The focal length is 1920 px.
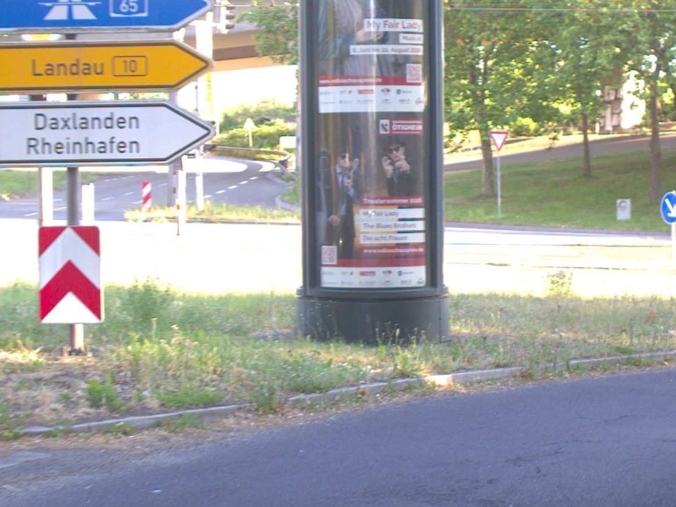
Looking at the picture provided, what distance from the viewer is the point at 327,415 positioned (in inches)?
551

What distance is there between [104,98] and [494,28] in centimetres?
5219

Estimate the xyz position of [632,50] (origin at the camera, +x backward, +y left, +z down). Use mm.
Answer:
(-61378, -9351, -6405)

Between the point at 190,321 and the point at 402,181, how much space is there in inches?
123

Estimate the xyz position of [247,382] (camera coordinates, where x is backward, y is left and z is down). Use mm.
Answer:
(-14272, 669, 953)

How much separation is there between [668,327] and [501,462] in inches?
412

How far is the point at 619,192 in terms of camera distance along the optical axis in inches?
2857

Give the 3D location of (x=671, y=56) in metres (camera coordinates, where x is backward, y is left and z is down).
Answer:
(-62.53, -10.77, -6.33)

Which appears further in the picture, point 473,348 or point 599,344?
point 599,344

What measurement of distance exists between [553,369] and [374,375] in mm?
2108

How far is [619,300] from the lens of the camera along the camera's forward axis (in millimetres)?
24676

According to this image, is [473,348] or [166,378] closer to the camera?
[166,378]

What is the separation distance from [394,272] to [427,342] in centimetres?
82

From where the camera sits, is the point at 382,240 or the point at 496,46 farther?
the point at 496,46

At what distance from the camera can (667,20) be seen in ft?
223

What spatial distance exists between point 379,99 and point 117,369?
567 cm

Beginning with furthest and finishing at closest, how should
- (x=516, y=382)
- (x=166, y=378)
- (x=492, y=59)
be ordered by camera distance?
(x=492, y=59) > (x=516, y=382) > (x=166, y=378)

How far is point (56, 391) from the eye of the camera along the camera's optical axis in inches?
532

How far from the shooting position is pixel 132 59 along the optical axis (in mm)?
14723

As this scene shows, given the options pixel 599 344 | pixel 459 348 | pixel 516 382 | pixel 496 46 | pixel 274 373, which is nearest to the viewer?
pixel 274 373

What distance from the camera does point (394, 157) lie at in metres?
18.6

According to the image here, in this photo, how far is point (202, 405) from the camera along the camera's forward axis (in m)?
13.3

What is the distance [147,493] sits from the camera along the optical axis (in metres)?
10.3
